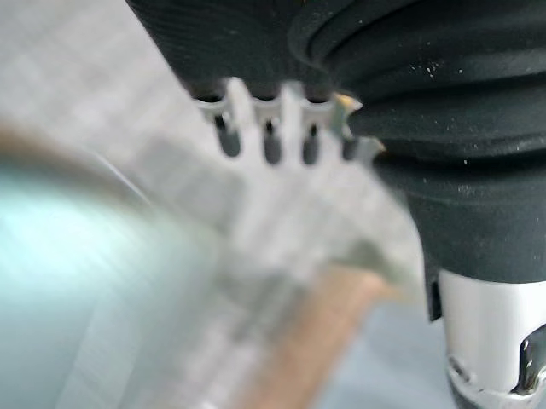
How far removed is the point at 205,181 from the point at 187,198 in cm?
5.0

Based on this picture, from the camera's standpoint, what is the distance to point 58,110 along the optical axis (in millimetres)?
435

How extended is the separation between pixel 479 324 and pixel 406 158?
0.202ft

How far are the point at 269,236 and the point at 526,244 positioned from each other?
1.747 feet

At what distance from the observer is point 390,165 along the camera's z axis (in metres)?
0.078

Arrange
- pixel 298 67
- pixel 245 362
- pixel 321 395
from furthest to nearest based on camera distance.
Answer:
1. pixel 245 362
2. pixel 321 395
3. pixel 298 67

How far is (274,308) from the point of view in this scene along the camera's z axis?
0.586m

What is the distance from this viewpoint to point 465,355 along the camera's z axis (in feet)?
0.315

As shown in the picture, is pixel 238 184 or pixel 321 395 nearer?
pixel 321 395

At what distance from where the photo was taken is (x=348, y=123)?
82mm

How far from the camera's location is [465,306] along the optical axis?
0.085 meters

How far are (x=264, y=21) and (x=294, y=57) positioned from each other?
0.017 m

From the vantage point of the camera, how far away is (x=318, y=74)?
3.91 inches

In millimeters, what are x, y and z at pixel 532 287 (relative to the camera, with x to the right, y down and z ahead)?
(69, 21, 71)

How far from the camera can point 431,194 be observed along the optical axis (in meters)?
0.067

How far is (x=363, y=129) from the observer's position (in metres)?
0.075

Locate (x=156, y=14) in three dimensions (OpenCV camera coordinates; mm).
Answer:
(-37, -58, 76)

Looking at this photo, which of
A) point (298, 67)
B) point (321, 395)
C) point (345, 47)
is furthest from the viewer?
point (321, 395)

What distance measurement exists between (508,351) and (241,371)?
57.2cm

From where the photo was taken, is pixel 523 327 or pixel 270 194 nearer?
pixel 523 327

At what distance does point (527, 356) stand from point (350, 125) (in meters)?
0.095

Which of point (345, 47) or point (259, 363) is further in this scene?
point (259, 363)

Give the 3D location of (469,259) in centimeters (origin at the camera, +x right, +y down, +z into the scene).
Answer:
(5.4, 1.3, 7.4)
